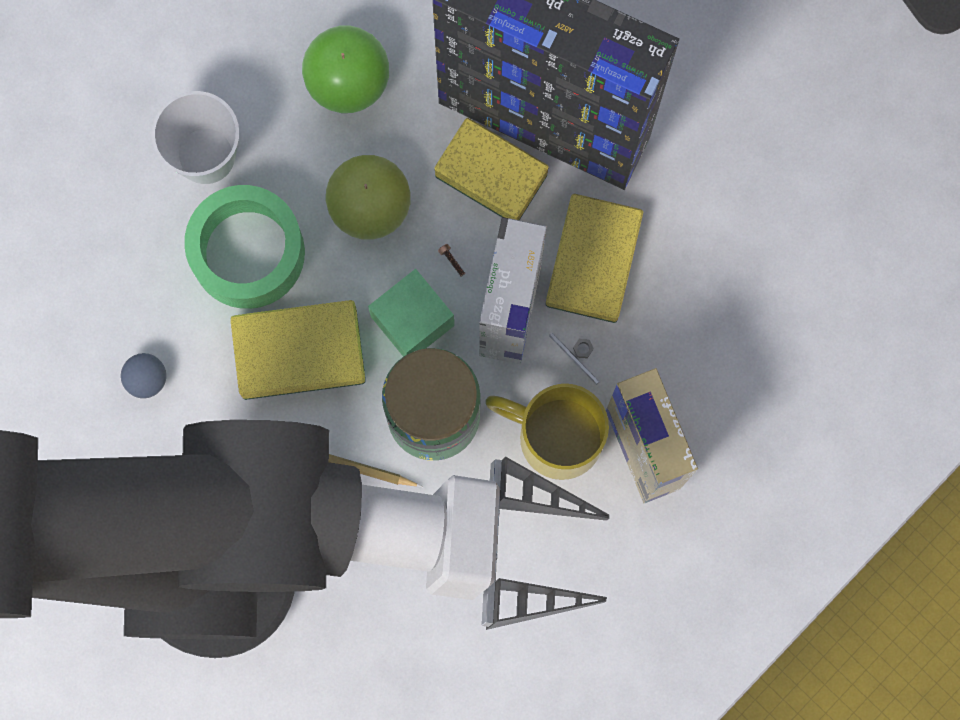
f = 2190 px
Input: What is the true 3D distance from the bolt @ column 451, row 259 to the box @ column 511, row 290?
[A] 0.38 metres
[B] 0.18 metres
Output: B
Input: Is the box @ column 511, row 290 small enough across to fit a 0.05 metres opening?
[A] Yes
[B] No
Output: A
